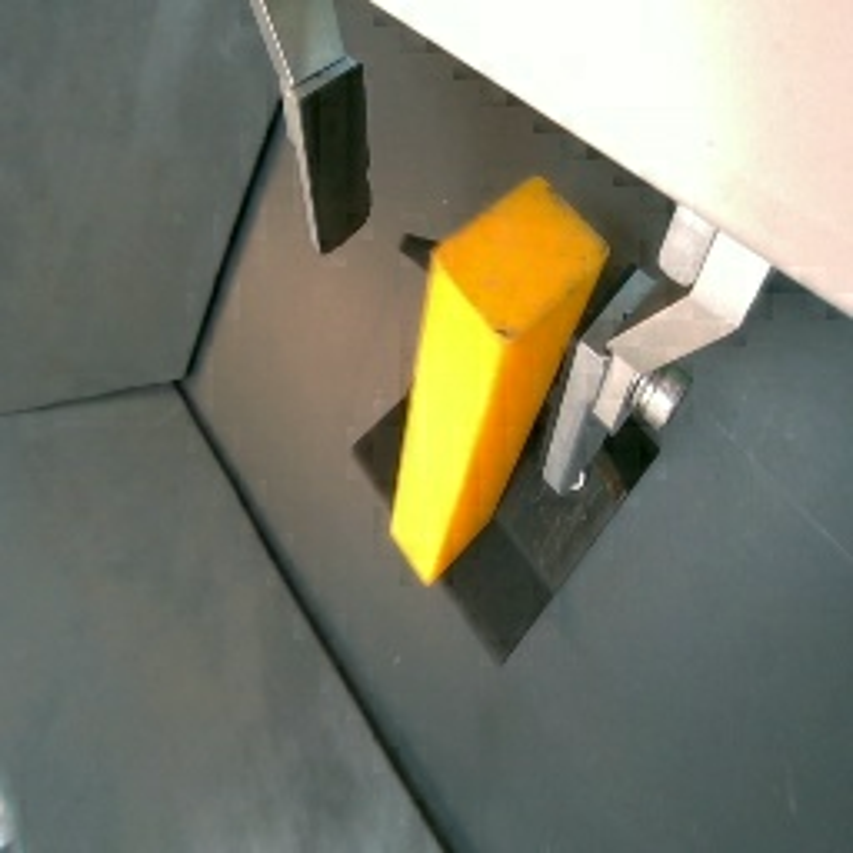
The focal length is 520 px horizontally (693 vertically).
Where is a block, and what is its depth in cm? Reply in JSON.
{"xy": [508, 294], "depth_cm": 14.7}
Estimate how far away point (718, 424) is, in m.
0.231
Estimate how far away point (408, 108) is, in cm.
30.1
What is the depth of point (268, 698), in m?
0.354
